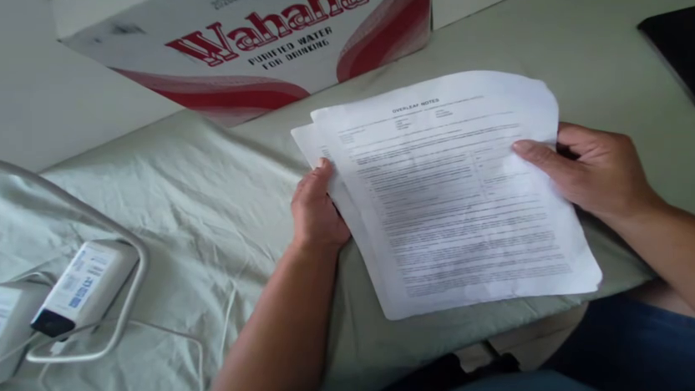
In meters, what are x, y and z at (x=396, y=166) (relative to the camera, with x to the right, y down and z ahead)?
(0.051, -0.040, 0.264)

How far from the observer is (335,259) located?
0.31m

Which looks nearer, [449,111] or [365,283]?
[449,111]

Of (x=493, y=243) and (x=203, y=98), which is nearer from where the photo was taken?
(x=493, y=243)

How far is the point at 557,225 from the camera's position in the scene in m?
0.24

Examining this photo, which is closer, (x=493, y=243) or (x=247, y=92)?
(x=493, y=243)

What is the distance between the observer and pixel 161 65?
0.900 ft

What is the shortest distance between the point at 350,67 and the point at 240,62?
0.14 meters

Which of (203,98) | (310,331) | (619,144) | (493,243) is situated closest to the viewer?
(619,144)

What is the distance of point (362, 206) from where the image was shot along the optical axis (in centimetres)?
29.2

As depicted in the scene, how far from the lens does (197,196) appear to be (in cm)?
39.7

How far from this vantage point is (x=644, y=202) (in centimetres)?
18.3

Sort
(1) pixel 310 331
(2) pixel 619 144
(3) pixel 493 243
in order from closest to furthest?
1. (2) pixel 619 144
2. (3) pixel 493 243
3. (1) pixel 310 331

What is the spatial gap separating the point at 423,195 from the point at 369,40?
255 mm

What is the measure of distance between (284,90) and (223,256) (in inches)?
11.72

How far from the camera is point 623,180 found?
0.18 meters

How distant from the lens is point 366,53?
32.8 centimetres

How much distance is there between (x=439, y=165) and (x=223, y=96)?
0.28m

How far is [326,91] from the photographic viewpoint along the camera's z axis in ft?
1.24

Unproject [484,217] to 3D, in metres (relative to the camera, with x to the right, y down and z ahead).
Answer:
(0.143, 0.030, 0.261)

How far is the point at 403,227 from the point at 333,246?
8.1cm

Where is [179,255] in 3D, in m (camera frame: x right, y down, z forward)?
(-0.216, 0.101, 0.378)

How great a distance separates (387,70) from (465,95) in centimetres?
19.8
